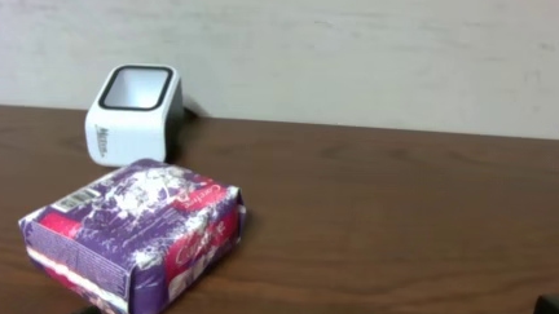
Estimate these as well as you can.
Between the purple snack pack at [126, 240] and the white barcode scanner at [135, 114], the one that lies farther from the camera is the white barcode scanner.
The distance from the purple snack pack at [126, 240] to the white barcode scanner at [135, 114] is 218 millimetres.
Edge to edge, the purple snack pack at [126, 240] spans 127 millimetres.
